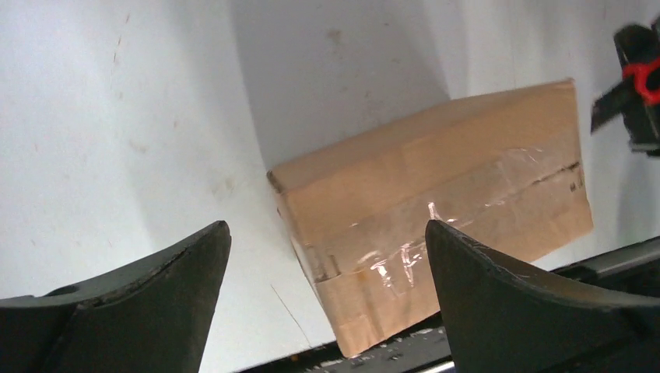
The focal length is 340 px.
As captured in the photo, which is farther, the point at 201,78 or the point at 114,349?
the point at 201,78

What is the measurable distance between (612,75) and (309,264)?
388 millimetres

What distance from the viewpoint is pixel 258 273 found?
0.282 metres

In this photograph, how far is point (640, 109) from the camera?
21.4cm

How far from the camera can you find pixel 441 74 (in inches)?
11.56

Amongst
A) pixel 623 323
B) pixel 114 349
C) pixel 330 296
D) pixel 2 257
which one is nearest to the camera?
pixel 623 323

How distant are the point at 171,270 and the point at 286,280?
20.5 cm

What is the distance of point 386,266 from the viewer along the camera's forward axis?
17.3 cm

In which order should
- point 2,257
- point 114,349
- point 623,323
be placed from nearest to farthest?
point 623,323
point 114,349
point 2,257

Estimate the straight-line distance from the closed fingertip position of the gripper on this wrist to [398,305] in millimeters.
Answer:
68

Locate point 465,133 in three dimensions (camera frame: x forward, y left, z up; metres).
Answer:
(0.173, -0.069, 0.028)

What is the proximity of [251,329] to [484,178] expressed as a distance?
0.229 meters

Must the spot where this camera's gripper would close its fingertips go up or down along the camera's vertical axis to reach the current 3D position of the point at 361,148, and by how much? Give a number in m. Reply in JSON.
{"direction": "up", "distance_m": 0.041}

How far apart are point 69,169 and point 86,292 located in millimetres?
209

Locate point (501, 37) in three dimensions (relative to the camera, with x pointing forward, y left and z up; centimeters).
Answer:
(30.3, -15.5, 13.7)

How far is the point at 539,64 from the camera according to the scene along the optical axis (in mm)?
320

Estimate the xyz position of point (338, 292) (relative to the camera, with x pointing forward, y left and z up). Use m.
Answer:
(0.168, -0.003, -0.053)

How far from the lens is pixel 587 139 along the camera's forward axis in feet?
1.160

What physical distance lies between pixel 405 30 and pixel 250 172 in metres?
0.174

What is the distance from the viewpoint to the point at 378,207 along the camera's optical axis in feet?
0.542

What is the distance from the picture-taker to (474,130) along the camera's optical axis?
0.174 meters

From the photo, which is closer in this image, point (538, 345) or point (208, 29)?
point (538, 345)

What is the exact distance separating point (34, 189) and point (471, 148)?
283 millimetres

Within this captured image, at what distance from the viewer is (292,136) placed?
0.268 meters

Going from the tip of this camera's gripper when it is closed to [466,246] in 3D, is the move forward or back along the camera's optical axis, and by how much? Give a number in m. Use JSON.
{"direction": "back", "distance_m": 0.042}

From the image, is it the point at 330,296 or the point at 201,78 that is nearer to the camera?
the point at 330,296

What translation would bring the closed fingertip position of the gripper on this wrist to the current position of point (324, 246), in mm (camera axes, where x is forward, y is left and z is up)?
(12, 1, -11)
